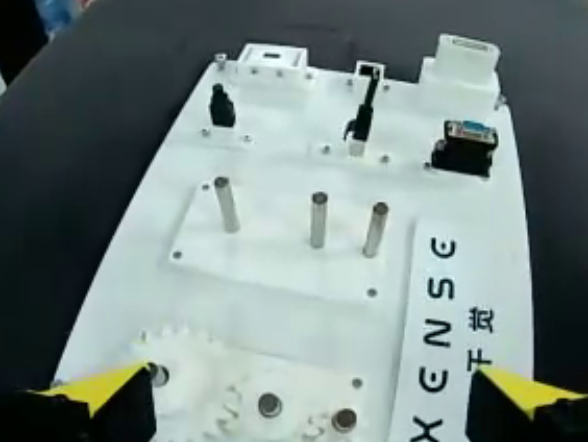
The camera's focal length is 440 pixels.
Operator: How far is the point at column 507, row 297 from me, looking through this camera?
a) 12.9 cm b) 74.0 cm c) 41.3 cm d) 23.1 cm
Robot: d
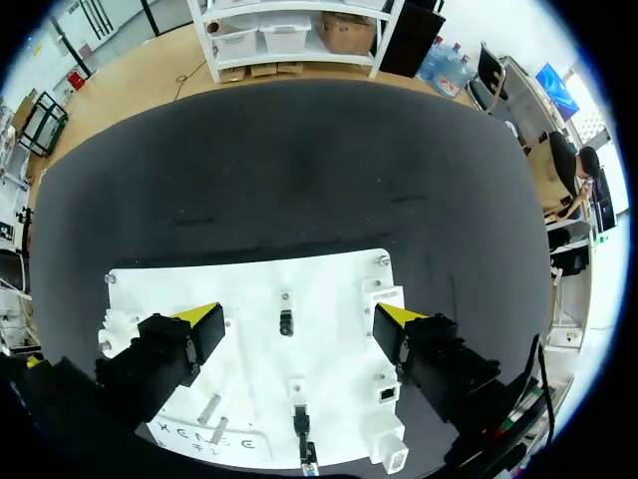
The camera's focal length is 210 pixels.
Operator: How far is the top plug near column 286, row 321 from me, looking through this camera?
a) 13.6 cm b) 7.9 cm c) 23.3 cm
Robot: a
